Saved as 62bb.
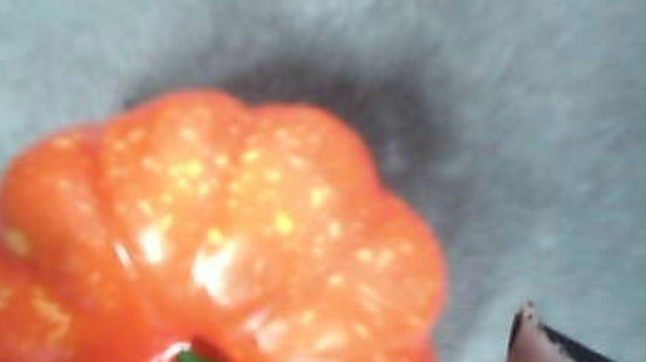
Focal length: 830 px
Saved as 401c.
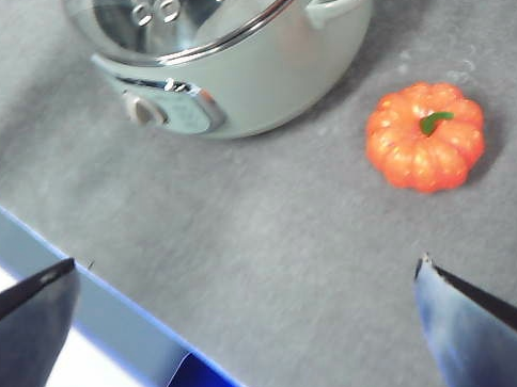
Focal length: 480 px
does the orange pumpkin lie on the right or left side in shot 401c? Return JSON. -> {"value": "right"}
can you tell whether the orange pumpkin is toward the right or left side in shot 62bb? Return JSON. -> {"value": "left"}
